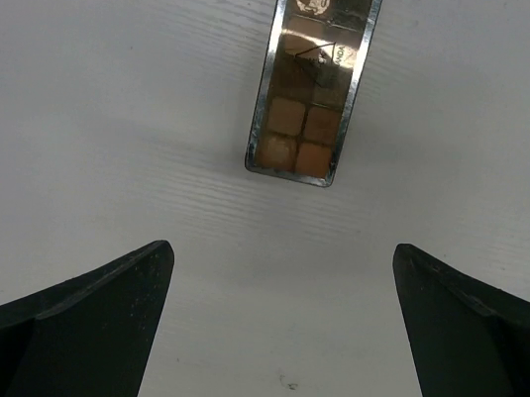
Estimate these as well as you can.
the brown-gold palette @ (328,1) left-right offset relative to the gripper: right 0.8 inches
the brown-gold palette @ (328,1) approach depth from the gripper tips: 4.6 inches
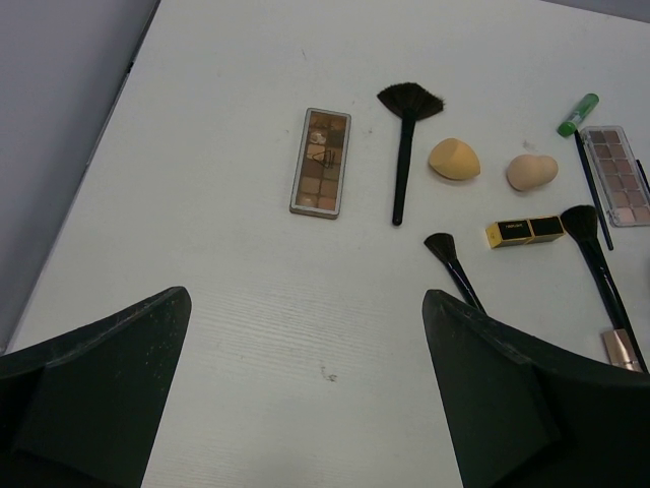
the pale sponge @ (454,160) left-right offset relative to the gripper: right 5.7 inches
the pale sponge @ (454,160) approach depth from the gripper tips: 10.1 inches
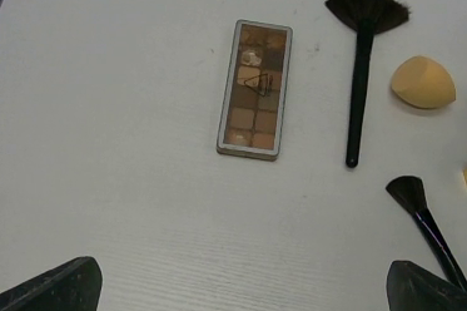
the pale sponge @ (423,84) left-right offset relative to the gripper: right 5.5 inches
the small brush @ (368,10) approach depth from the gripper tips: 13.8 inches
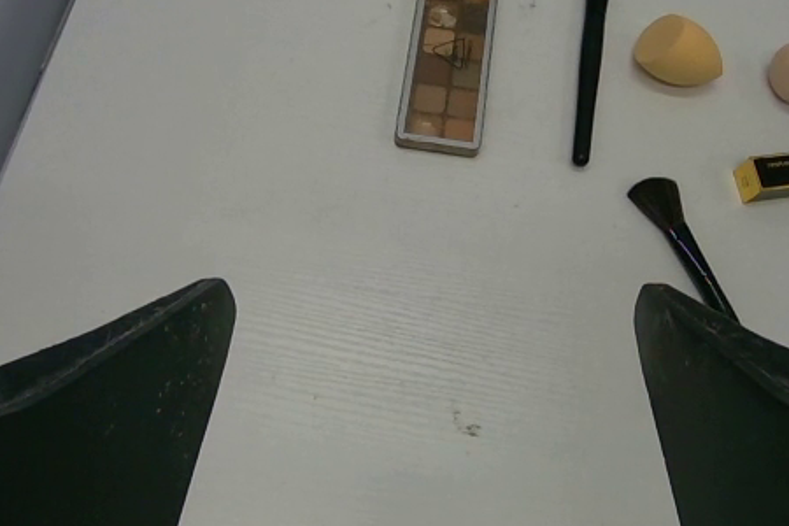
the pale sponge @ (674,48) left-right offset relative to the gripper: right 5.3 inches
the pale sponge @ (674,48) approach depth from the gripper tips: 10.3 inches
